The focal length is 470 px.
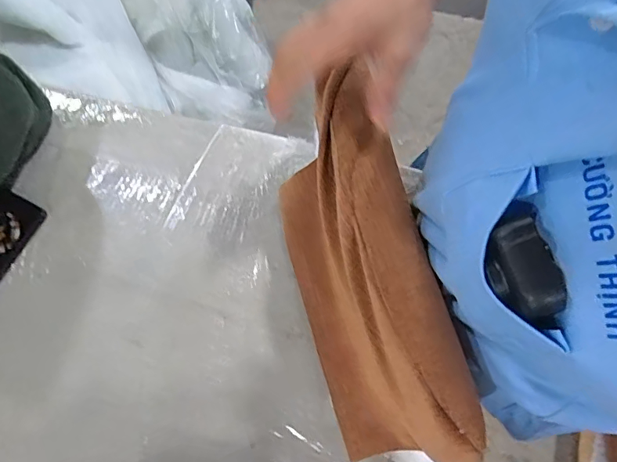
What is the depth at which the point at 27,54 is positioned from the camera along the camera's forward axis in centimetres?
119.2

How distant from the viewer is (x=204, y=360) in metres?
0.592

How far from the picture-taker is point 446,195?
32.0 centimetres

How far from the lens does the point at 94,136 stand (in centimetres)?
70.0

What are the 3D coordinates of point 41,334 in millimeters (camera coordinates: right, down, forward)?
(-340, 132, 609)

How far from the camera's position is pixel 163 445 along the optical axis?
1.835ft

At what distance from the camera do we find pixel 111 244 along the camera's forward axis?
0.650 m

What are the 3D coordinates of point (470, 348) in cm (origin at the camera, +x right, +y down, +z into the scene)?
(15.2, 11.1, 43.3)

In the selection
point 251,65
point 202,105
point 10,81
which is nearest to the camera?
point 10,81

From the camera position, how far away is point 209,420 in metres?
0.568

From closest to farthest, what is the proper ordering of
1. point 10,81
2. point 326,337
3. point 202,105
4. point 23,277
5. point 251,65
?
1. point 326,337
2. point 23,277
3. point 10,81
4. point 202,105
5. point 251,65

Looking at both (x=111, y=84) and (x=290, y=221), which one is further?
(x=111, y=84)

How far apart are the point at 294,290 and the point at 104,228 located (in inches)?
11.02

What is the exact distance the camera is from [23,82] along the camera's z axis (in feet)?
2.351

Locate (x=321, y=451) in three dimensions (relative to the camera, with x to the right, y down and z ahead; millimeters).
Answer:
(16, 262, 551)

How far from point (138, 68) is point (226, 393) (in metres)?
1.112

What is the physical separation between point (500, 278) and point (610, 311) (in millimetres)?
49

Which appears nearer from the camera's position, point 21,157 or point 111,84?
point 21,157

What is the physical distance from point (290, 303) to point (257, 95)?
97.4 centimetres

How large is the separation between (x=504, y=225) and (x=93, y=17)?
136.7 cm

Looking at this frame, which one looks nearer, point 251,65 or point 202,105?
point 202,105

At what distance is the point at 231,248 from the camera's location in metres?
0.642

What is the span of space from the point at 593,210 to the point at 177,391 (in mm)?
518
